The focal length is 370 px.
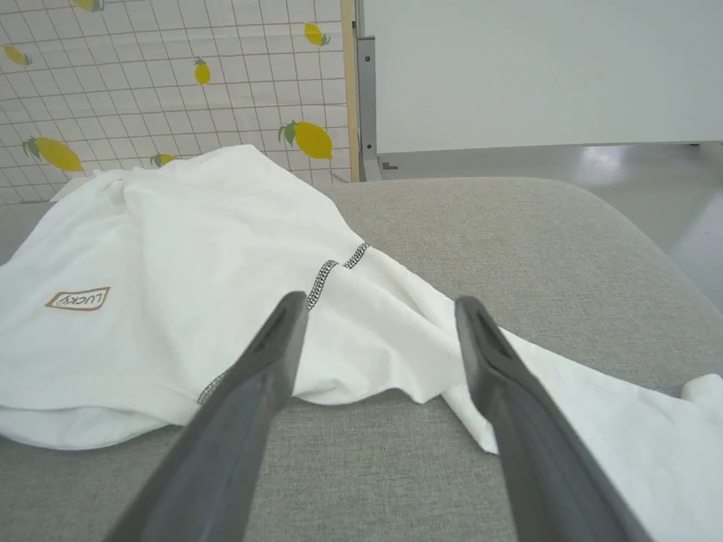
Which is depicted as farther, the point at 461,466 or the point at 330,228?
the point at 330,228

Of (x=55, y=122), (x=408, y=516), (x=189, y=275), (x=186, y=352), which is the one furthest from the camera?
(x=55, y=122)

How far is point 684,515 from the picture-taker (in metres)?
0.170

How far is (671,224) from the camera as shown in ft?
3.106

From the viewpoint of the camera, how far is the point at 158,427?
0.199 metres

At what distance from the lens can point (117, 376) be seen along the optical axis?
0.216m

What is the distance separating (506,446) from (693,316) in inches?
11.99

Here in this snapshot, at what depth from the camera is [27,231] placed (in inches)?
13.64

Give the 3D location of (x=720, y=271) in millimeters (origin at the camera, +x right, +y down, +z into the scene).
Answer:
(832, 1, 820)

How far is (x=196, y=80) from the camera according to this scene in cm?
75.5

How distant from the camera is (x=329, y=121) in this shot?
826 millimetres

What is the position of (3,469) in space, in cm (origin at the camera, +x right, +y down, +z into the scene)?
(-18.7, 10.4, 18.6)

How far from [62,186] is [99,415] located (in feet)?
3.159

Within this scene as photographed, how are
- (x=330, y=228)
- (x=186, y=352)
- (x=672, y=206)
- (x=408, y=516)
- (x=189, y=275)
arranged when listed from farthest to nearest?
(x=672, y=206) → (x=330, y=228) → (x=189, y=275) → (x=186, y=352) → (x=408, y=516)

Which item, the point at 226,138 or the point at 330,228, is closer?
the point at 330,228

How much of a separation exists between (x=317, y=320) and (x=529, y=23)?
988 millimetres

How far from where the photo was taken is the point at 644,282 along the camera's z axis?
0.983 ft

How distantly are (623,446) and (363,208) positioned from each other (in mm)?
273

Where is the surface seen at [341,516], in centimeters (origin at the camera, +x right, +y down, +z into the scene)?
(-0.9, 11.4, 17.0)

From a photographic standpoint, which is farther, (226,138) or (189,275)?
(226,138)

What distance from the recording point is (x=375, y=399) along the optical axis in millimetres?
211

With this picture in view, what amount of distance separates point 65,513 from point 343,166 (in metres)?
0.824

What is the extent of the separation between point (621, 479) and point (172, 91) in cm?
92.3
